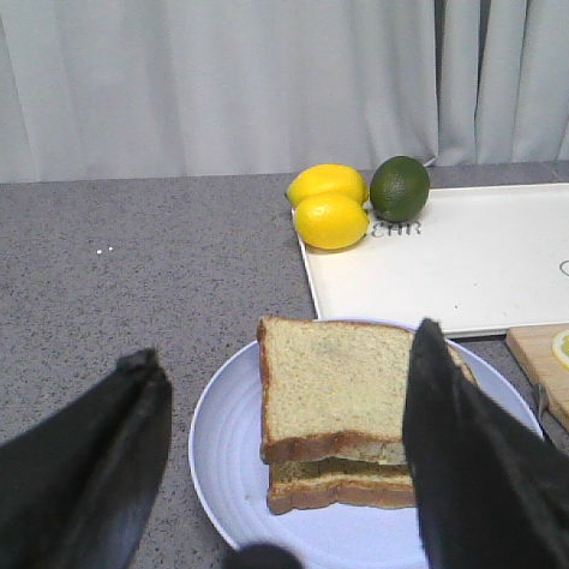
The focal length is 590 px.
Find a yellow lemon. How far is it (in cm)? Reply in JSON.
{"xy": [331, 221], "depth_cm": 58.5}
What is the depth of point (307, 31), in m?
0.699
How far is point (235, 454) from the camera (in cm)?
38.7
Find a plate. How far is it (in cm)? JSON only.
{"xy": [337, 539], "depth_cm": 34.7}
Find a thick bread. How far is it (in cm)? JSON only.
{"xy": [300, 485], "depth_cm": 35.2}
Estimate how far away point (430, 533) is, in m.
0.102
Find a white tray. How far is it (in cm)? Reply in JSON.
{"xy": [495, 258], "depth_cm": 60.6}
